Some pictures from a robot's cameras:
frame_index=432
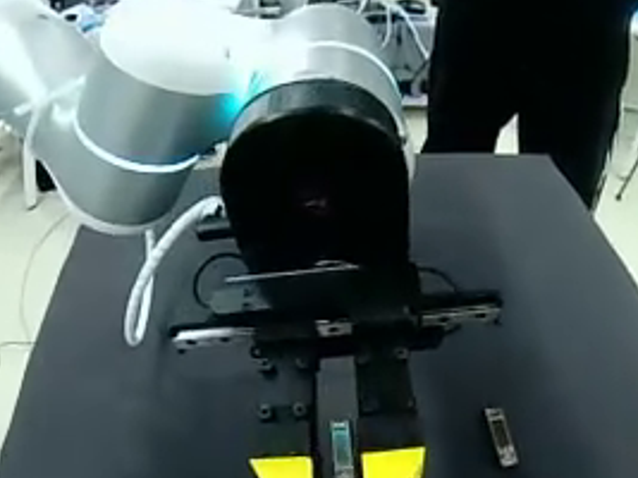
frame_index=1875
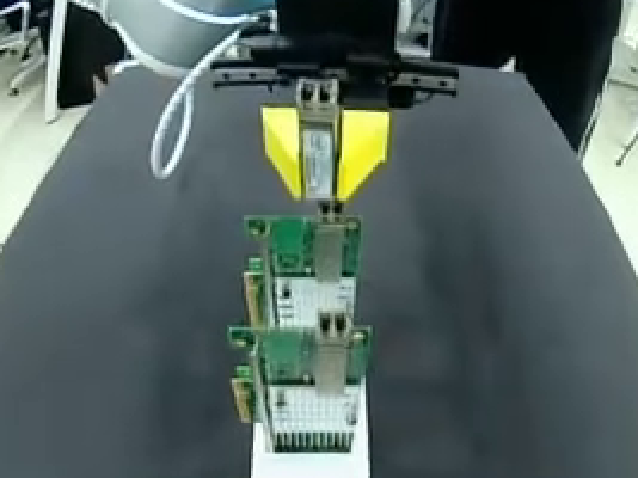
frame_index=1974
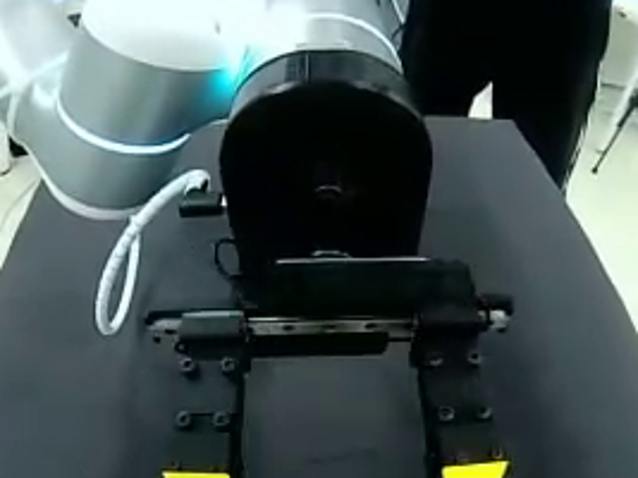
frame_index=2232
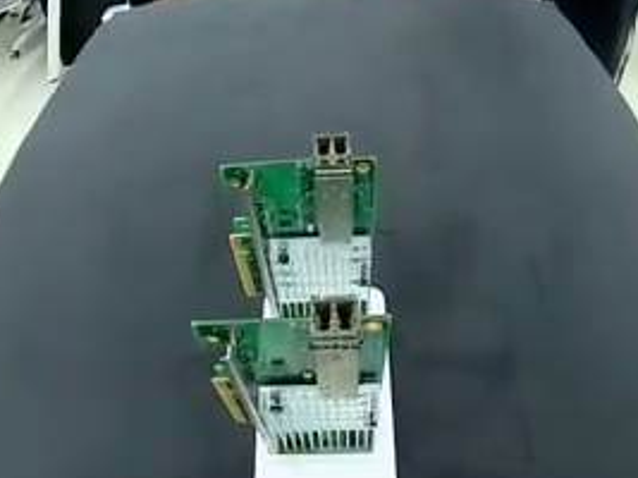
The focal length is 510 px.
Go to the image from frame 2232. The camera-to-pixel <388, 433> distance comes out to 0.270 m.
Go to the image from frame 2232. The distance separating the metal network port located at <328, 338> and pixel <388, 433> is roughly 0.144 m.
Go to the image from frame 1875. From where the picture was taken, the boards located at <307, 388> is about 0.246 m away.
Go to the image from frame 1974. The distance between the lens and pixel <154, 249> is 0.518 m.
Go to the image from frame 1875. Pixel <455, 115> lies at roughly 0.651 m from the camera.
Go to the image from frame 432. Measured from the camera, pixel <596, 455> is 0.342 m away.
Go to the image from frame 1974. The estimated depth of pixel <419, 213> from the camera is 0.165 m.
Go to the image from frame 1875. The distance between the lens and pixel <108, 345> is 0.393 m.
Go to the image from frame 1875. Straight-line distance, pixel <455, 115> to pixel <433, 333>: 0.365 m.
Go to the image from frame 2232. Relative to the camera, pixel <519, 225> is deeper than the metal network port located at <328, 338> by 0.210 m.
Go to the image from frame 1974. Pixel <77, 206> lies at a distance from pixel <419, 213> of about 0.259 m.
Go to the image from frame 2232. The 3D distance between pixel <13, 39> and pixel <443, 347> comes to 3.584 m.
